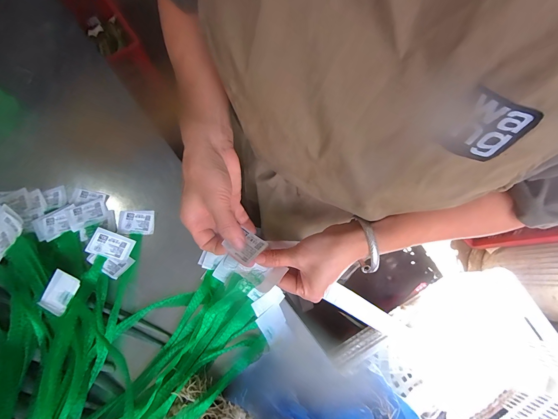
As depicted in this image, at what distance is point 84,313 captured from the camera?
40.5 cm

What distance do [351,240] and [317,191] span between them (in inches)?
2.47

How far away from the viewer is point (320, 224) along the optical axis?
389mm

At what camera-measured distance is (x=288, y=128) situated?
0.240 metres

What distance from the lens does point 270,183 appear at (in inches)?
14.44

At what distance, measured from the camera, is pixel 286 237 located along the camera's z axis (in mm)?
463

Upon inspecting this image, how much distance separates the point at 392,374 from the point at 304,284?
754mm

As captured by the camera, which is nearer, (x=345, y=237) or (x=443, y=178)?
(x=443, y=178)

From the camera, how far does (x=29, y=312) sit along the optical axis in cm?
41.0

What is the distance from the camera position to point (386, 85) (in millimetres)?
183

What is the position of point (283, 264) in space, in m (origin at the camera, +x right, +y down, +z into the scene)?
(0.005, 0.063, 0.313)

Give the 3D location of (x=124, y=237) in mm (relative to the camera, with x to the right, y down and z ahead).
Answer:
(-255, 46, 456)

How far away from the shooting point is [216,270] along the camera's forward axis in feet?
1.463

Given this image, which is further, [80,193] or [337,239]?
[80,193]

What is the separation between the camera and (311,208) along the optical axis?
0.368 m

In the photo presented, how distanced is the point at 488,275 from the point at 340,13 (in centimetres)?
96.7

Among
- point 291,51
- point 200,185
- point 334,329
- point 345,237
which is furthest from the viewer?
point 334,329

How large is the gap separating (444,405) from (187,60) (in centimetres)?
111.2

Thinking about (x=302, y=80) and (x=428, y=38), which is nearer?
(x=428, y=38)

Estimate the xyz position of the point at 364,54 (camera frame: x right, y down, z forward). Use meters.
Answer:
(0.056, -0.101, 0.180)

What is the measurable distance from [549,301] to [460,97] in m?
1.197

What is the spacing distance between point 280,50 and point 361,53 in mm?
57

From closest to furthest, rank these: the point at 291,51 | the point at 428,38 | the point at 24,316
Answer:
the point at 428,38, the point at 291,51, the point at 24,316
